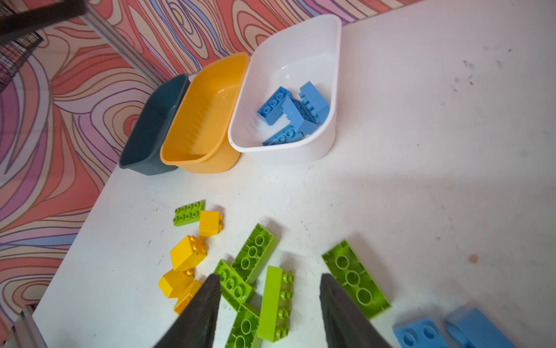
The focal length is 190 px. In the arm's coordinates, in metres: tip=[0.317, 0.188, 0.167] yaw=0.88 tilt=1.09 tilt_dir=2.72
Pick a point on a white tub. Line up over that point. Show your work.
White tub: pixel (296, 57)
Going straight down, the gripper lands at: (329, 294)
Gap right in the image ≈ 0.008 m, ignoring height (the point only appears left of the landing spot because of the viewpoint)
Gap up in the image ≈ 0.381 m
Image right, in the arm's axes = (cos(yaw), sin(yaw)) = (cos(0.88), sin(0.88)) = (0.637, 0.771)
Image up, in the arm's axes = (-sin(yaw), cos(yaw)) = (-0.771, 0.637)
Move = gap right × image right + gap up × image up = 0.008 × (0.637, 0.771) + 0.381 × (-0.771, 0.637) = (-0.289, 0.249) m
Target = tip + move = (0.317, 0.188) + (-0.289, 0.249) = (0.028, 0.437) m
Length of the move = √((-0.289)² + 0.249²) = 0.381 m
Lined up before the move (within 0.02 m)? 0.381 ≥ 0.02, so no
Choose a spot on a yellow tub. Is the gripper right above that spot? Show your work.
Yellow tub: pixel (197, 149)
Going straight down, the gripper lands at: (329, 294)
Gap right in the image ≈ -0.241 m
Gap up in the image ≈ 0.268 m
Image right, in the arm's axes = (cos(yaw), sin(yaw)) = (cos(0.88), sin(0.88)) = (0.637, 0.771)
Image up, in the arm's axes = (-sin(yaw), cos(yaw)) = (-0.771, 0.637)
Move = gap right × image right + gap up × image up = -0.241 × (0.637, 0.771) + 0.268 × (-0.771, 0.637) = (-0.360, -0.015) m
Target = tip + move = (0.317, 0.188) + (-0.360, -0.015) = (-0.043, 0.173) m
Length of the move = √((-0.360)² + (-0.015)²) = 0.360 m
Lined up (within 0.02 m)? 0.360 ≥ 0.02, so no
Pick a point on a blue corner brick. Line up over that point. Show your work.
Blue corner brick: pixel (271, 110)
Going straight down, the gripper lands at: (329, 294)
Gap right in the image ≈ -0.050 m
Gap up in the image ≈ 0.265 m
Image right, in the arm's axes = (cos(yaw), sin(yaw)) = (cos(0.88), sin(0.88)) = (0.637, 0.771)
Image up, in the arm's axes = (-sin(yaw), cos(yaw)) = (-0.771, 0.637)
Move = gap right × image right + gap up × image up = -0.050 × (0.637, 0.771) + 0.265 × (-0.771, 0.637) = (-0.236, 0.130) m
Target = tip + move = (0.317, 0.188) + (-0.236, 0.130) = (0.081, 0.318) m
Length of the move = √((-0.236)² + 0.130²) = 0.269 m
Lined up before the move (within 0.02 m)? 0.269 ≥ 0.02, so no
